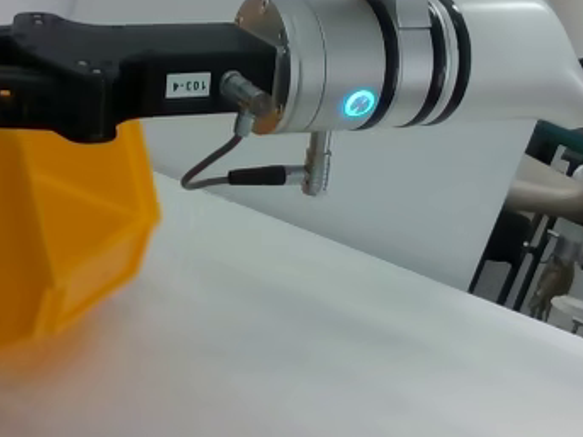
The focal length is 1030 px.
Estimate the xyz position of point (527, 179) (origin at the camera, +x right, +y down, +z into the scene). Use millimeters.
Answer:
(334, -57, 1517)

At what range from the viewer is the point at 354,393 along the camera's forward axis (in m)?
0.60

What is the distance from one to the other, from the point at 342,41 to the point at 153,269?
12.88 inches

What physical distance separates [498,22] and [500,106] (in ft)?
0.11

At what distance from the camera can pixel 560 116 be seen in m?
0.44

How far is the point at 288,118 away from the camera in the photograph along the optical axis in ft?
1.25

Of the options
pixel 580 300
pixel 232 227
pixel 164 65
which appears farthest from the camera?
pixel 580 300

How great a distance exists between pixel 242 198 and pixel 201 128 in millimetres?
69

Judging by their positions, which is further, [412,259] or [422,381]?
[412,259]

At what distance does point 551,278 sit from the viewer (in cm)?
242.4

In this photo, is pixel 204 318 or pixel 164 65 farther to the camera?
pixel 204 318

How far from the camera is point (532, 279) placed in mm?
2623

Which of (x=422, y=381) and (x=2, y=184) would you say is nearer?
(x=2, y=184)

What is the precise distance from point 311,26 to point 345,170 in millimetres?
485

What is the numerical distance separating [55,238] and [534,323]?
16.20 inches

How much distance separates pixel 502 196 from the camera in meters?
0.84

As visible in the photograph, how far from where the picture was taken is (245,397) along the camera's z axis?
54.9cm

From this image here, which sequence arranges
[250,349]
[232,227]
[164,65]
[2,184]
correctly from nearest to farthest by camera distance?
[164,65] → [2,184] → [250,349] → [232,227]

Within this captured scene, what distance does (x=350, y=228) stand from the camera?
0.87 meters

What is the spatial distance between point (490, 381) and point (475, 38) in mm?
337

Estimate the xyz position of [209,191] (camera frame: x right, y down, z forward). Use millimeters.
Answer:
(-69, -23, 877)

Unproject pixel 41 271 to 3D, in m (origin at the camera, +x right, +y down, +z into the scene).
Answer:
(-0.112, 0.024, 0.457)

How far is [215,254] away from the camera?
28.99 inches
